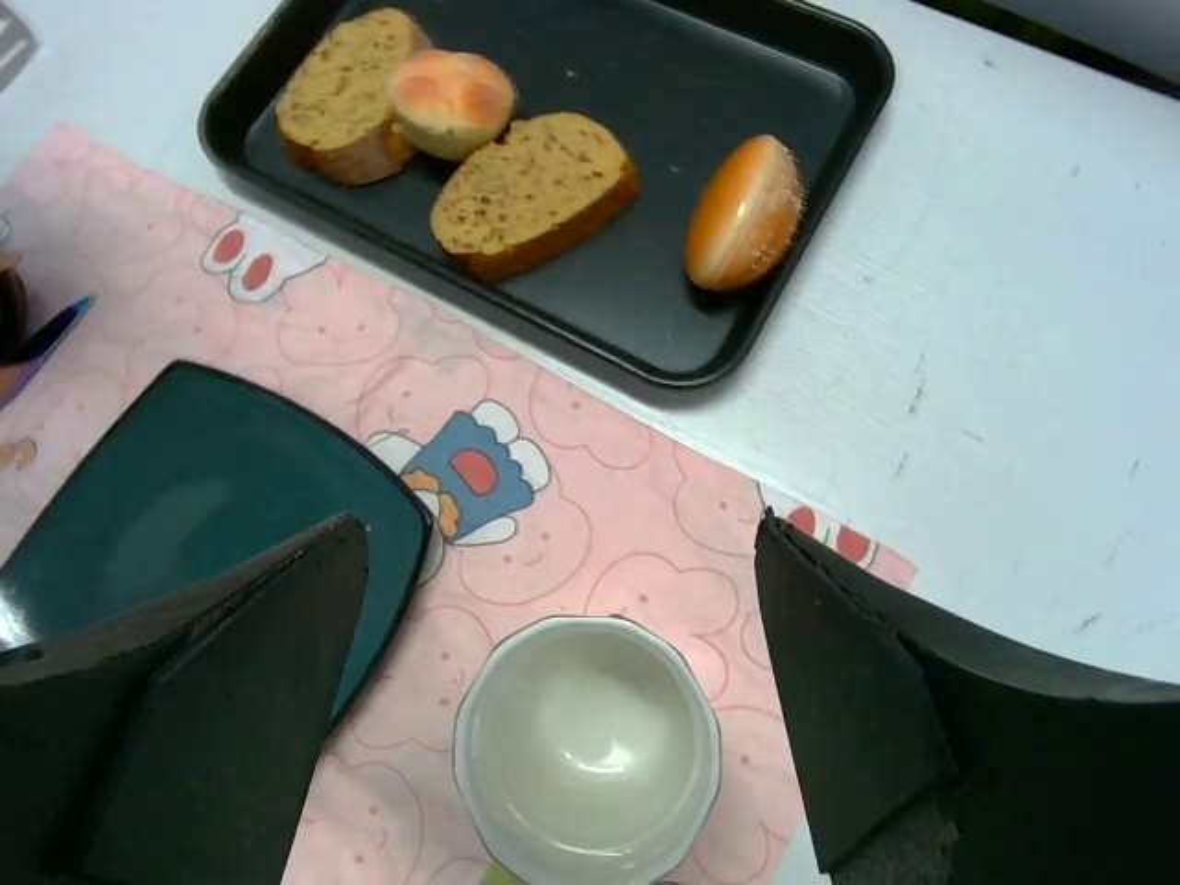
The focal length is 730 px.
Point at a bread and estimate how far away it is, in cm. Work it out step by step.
Pixel: (542, 188)
Opposite edges: (450, 256), (611, 135)
Size in the image = √((611 - 450)² + (256 - 135)²) = 201 px
Actual size ≈ 10.6 cm
Distance from the camera = focal length × actual size / size in the image = 730 × 10.6 / 201 = 38.5 cm
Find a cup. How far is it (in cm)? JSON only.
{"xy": [587, 732], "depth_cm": 26.0}
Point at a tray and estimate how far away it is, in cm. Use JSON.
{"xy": [686, 78], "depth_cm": 41.2}
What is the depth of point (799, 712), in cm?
12.0
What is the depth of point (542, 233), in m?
0.369
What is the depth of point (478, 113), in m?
0.372
